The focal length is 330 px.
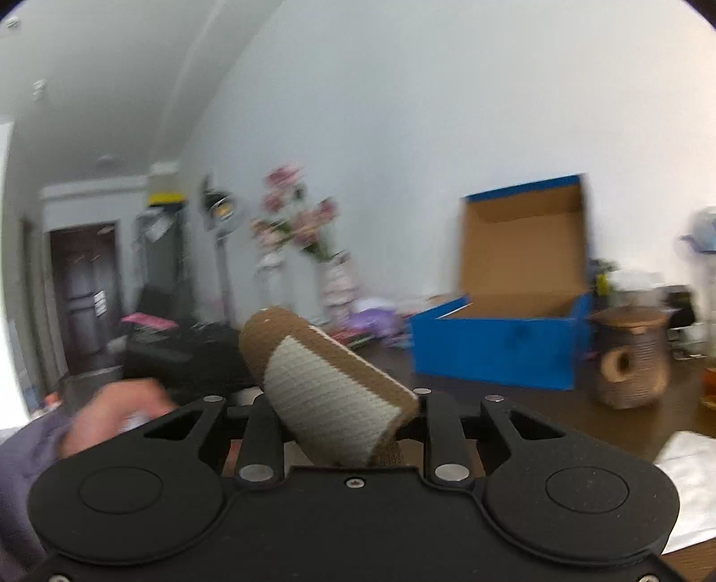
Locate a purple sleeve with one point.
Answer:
(22, 456)

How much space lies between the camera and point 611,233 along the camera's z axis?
0.549 metres

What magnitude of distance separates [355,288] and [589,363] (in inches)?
31.05

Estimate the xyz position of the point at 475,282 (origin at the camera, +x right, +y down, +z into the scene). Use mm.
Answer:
(278, -27, 716)

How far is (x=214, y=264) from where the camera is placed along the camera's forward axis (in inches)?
92.46

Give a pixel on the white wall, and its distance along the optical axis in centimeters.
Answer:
[447, 112], 80.1 centimeters

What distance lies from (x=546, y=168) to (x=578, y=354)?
1.591ft

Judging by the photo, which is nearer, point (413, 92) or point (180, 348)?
point (180, 348)

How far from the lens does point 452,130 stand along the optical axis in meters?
0.807

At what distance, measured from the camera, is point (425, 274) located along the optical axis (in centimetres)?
97.1

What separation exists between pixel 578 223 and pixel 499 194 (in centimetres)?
20.0

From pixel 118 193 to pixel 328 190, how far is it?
378.4 cm

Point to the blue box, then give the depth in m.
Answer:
[496, 349], 0.455 m

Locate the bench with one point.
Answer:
[559,416]

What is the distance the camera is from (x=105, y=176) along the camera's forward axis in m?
3.233

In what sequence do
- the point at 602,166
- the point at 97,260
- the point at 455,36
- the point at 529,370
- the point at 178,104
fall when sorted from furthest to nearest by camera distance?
the point at 97,260 → the point at 178,104 → the point at 455,36 → the point at 602,166 → the point at 529,370

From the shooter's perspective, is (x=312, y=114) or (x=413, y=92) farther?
(x=312, y=114)

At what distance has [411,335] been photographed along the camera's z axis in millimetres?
575

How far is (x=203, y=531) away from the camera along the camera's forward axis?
0.038m

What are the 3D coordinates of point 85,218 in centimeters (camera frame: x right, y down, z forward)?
(-346.5, -97.2, 314.8)

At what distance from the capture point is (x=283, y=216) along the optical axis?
3.717 ft
